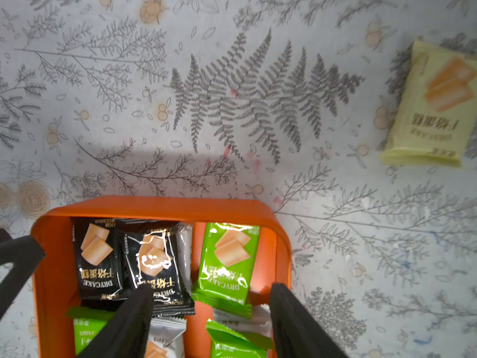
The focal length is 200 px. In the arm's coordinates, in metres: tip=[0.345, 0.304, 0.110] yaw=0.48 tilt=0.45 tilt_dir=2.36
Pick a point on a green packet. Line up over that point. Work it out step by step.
Green packet: at (231, 241)
Where the gripper would land: (224, 241)
Offset right in the image ≈ 0.005 m
Offset up in the image ≈ 0.001 m
Image right, in the arm's axes = (cos(yaw), sin(yaw)) = (cos(0.48), sin(0.48)) = (0.887, 0.462)
Image up, in the arm's axes = (-sin(yaw), cos(yaw)) = (-0.462, 0.887)
Move = offset right * image right + offset up * image up = 0.005 * (0.887, 0.462) + 0.001 * (-0.462, 0.887) = (0.004, 0.003) m
Goal = tip + move = (0.345, 0.304) + (0.004, 0.003) = (0.349, 0.307) m
Distance to move = sqrt(0.004^2 + 0.003^2) = 0.005 m
Lined up before the move (within 0.02 m)? 0.005 < 0.02, so yes
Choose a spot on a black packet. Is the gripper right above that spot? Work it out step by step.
Black packet: at (101, 279)
Where the gripper would land: (224, 241)
Offset right in the image ≈ -0.103 m
Offset up in the image ≈ -0.031 m
Image right, in the arm's axes = (cos(yaw), sin(yaw)) = (cos(0.48), sin(0.48)) = (0.887, 0.462)
Image up, in the arm's axes = (-sin(yaw), cos(yaw)) = (-0.462, 0.887)
Move = offset right * image right + offset up * image up = -0.103 * (0.887, 0.462) + (-0.031) * (-0.462, 0.887) = (-0.077, -0.075) m
Goal = tip + move = (0.345, 0.304) + (-0.077, -0.075) = (0.268, 0.229) m
Distance to move = sqrt((-0.077)^2 + (-0.075)^2) = 0.107 m
Lined up (within 0.02 m)? 0.107 >= 0.02, so no
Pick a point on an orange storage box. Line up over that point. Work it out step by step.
Orange storage box: at (55, 282)
Where the gripper would land: (224, 241)
Offset right in the image ≈ -0.136 m
Offset up in the image ≈ -0.032 m
Image right, in the arm's axes = (cos(yaw), sin(yaw)) = (cos(0.48), sin(0.48)) = (0.887, 0.462)
Image up, in the arm's axes = (-sin(yaw), cos(yaw)) = (-0.462, 0.887)
Move = offset right * image right + offset up * image up = -0.136 * (0.887, 0.462) + (-0.032) * (-0.462, 0.887) = (-0.106, -0.091) m
Goal = tip + move = (0.345, 0.304) + (-0.106, -0.091) = (0.239, 0.213) m
Distance to move = sqrt((-0.106)^2 + (-0.091)^2) = 0.140 m
Lined up before the move (within 0.02 m)? 0.140 >= 0.02, so no
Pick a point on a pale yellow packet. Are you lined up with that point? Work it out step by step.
Pale yellow packet: at (448, 78)
Where the gripper would land: (224, 241)
Offset right in the image ≈ 0.154 m
Offset up in the image ≈ 0.117 m
Image right, in the arm's axes = (cos(yaw), sin(yaw)) = (cos(0.48), sin(0.48)) = (0.887, 0.462)
Image up, in the arm's axes = (-sin(yaw), cos(yaw)) = (-0.462, 0.887)
Move = offset right * image right + offset up * image up = 0.154 * (0.887, 0.462) + 0.117 * (-0.462, 0.887) = (0.083, 0.175) m
Goal = tip + move = (0.345, 0.304) + (0.083, 0.175) = (0.428, 0.479) m
Distance to move = sqrt(0.083^2 + 0.175^2) = 0.194 m
Lined up (within 0.02 m)? 0.194 >= 0.02, so no
